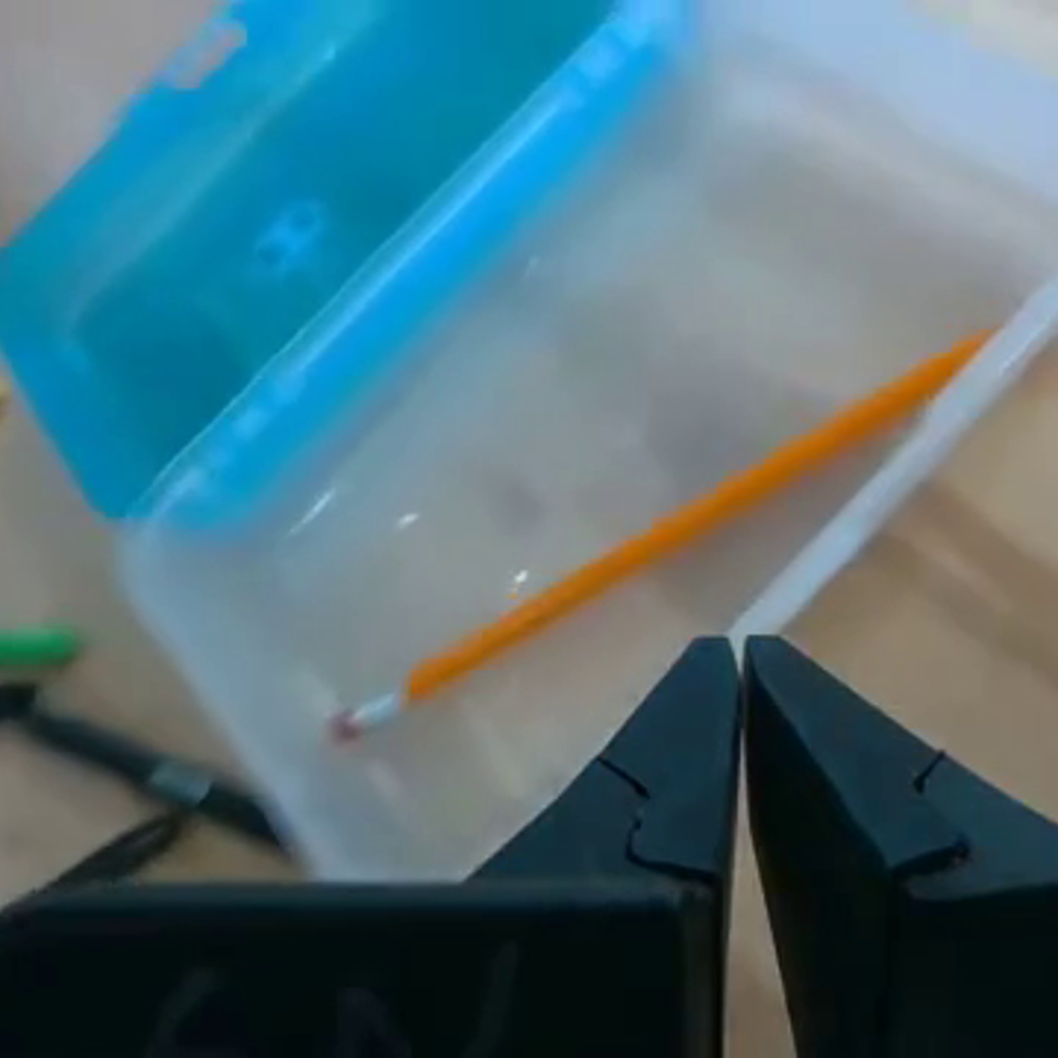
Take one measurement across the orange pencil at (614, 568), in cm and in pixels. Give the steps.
Physical size: about 17.7 cm
Endpoints: (337, 734), (980, 349)
Size in the image = sqrt((980 - 337)^2 + (734 - 349)^2) = 749 px
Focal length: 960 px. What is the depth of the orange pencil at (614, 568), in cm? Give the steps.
Depth = focal length * physical size / size in the image = 960 * 17.7 / 749 = 22.7 cm
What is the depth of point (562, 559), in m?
0.23
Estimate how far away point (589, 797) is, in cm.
6.8
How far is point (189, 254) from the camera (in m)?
0.31
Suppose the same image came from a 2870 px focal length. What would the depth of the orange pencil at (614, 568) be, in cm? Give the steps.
Depth = focal length * physical size / size in the image = 2870 * 17.7 / 749 = 67.8 cm
